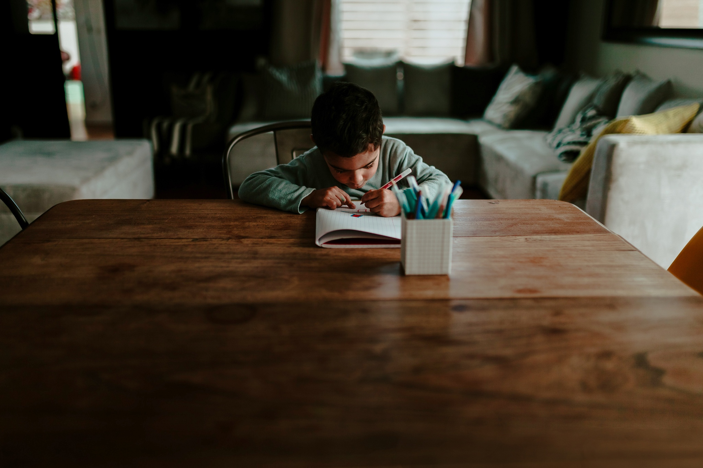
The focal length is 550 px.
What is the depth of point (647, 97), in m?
2.773
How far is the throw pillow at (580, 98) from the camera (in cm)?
328.7
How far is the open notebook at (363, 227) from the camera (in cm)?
96.3
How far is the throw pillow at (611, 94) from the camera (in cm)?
302.9
